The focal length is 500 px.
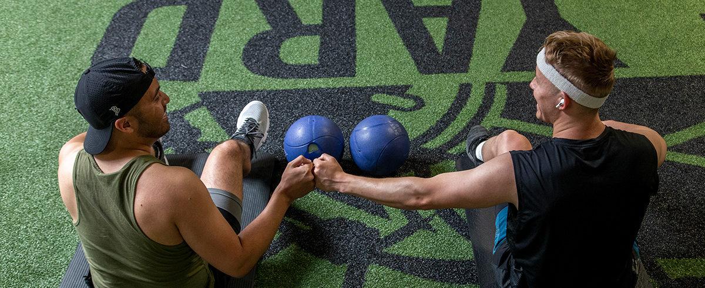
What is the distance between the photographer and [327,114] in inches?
118

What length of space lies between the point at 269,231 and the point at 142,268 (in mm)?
476

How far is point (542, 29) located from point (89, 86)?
9.97ft

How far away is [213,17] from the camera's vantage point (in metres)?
3.69

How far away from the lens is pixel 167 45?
346cm

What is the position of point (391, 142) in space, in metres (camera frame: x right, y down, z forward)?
(0.19, -0.01, 2.46)

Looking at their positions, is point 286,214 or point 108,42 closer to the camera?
point 286,214

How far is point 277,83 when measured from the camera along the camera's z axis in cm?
318

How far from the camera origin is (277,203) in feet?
6.81

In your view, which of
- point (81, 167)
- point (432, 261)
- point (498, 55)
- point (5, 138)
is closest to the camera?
point (81, 167)

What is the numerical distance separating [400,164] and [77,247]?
161cm

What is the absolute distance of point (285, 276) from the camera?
226 centimetres

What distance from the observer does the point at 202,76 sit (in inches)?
127

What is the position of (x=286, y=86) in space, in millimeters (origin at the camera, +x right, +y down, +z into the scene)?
(-420, -368, 3168)

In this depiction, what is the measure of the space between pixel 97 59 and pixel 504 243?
286 centimetres

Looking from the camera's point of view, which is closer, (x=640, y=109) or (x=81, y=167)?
(x=81, y=167)

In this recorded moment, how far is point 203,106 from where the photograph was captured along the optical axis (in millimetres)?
3039

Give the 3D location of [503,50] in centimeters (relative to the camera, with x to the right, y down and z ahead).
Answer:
(103, -64, 341)

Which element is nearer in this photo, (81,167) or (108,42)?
(81,167)

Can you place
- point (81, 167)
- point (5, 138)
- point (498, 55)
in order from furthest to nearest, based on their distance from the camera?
point (498, 55)
point (5, 138)
point (81, 167)

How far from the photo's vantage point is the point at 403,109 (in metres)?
3.02

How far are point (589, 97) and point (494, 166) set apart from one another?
377 mm

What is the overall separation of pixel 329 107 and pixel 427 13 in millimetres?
1253
